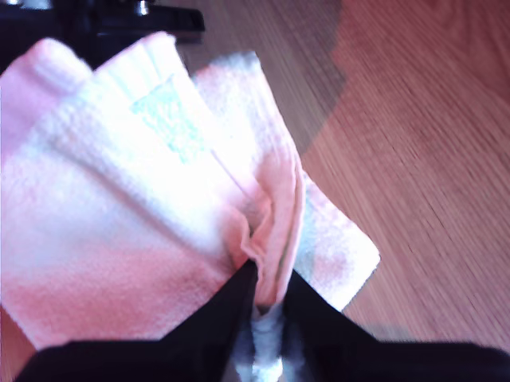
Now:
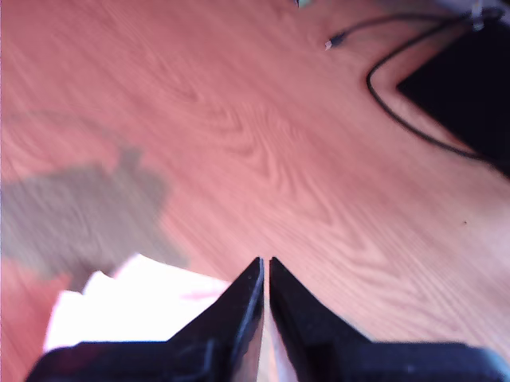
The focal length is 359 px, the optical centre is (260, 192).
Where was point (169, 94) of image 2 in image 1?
out of view
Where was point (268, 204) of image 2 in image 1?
[423, 44]
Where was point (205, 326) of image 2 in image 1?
on the gripper
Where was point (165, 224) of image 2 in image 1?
[263, 18]
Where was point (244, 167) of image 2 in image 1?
out of view
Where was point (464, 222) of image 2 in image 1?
out of view
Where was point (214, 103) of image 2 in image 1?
out of view
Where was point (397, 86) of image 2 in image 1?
out of view
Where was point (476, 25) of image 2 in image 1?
out of view
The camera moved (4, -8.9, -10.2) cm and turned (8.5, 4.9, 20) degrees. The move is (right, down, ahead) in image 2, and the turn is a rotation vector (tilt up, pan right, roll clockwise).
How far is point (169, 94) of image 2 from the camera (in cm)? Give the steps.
In image 1: out of view, so can't triangulate
Estimated depth: about 38.4 cm
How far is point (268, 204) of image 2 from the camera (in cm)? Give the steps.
In image 1: (423, 44)
Lens distortion: small
Corrected for the turn = (423, 44) rotated by (-8.5, -4.9, -20) degrees = (334, 68)
Shift in y = 68 - 204 = -136 px
Pixels from centre = 68 - 192 = -124 px
Depth = (focal length * move down - pixels from centre * move ahead) / shift = (359 * (-8.9) - (-124) * (-10.2)) / (-136) = (-3195.1 - 1264.8) / (-136) = -4459.9 / (-136) = 32.8 cm
